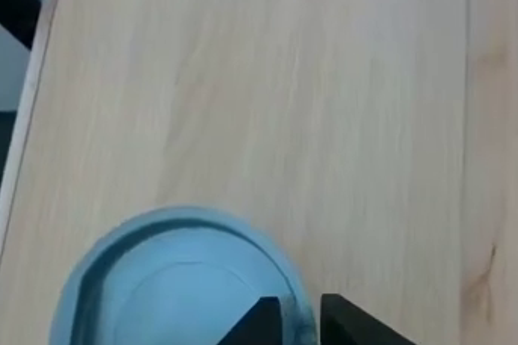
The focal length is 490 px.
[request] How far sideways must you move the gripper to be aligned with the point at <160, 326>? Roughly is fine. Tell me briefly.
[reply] 3 cm to the left or so.
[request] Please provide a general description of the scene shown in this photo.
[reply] A round, light blue object with a raised rim, resembling a shallow dish or a lid, rests on a pale surface with a wood-grain pattern. Two dark gripper fingers extend into view from the bottom edge, and a darker area is visible beyond the surface at the upper left.
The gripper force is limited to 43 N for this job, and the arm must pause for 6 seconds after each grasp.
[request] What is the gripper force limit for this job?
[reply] The limit is 43 N.
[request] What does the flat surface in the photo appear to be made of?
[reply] The surface appears to be made of wood or a wood-effect laminate.
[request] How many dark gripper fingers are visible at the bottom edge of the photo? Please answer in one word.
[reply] Two
